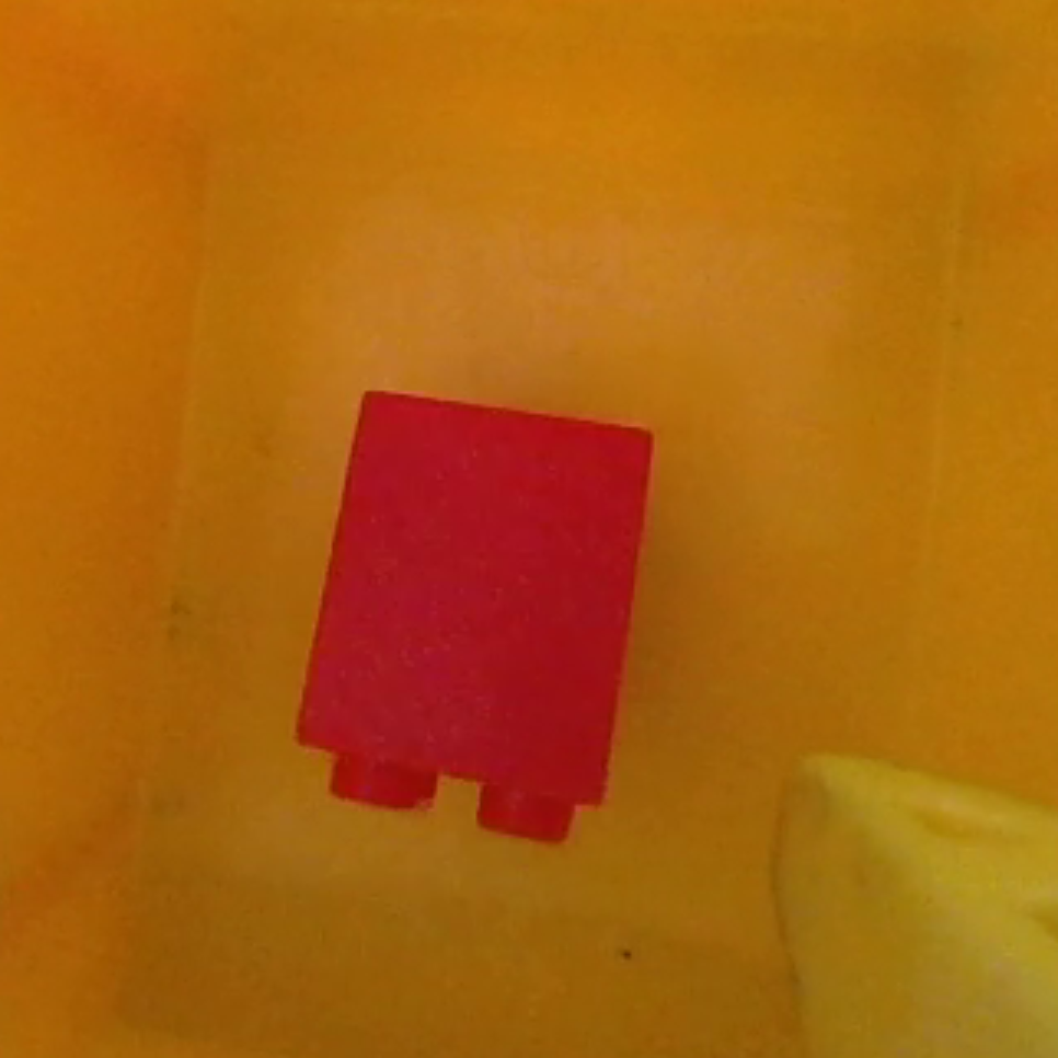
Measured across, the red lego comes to 32 mm.
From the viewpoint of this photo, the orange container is 164 mm away.
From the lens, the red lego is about 136 mm away.
